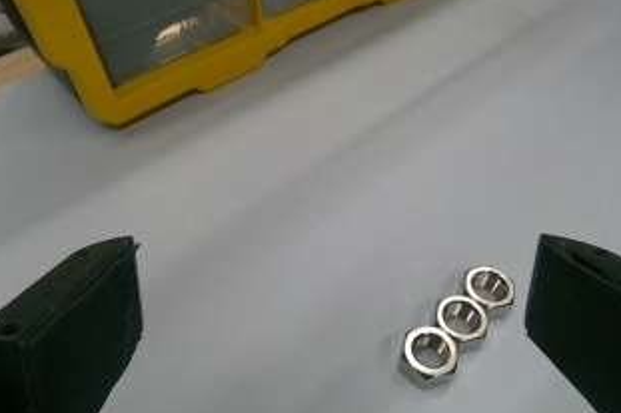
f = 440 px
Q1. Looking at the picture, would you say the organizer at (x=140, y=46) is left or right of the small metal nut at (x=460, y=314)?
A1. left

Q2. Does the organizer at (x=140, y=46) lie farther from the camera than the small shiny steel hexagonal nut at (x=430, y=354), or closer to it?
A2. farther

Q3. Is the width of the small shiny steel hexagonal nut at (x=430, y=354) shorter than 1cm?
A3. no

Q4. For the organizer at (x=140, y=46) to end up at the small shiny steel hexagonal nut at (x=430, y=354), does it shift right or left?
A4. right

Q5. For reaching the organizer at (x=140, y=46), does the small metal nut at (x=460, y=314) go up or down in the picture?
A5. up

